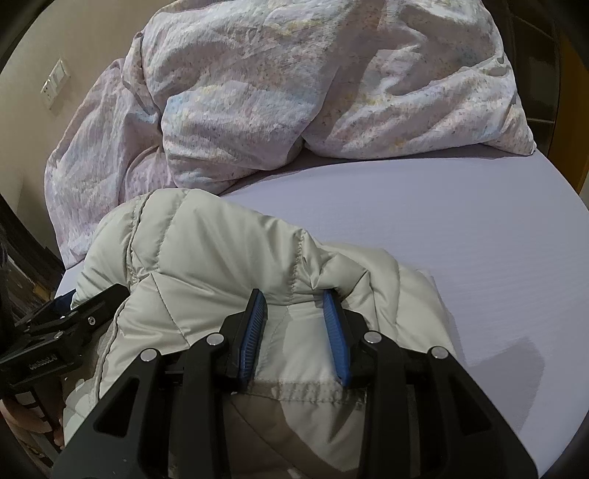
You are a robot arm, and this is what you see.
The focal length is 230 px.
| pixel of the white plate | white plate not visible |
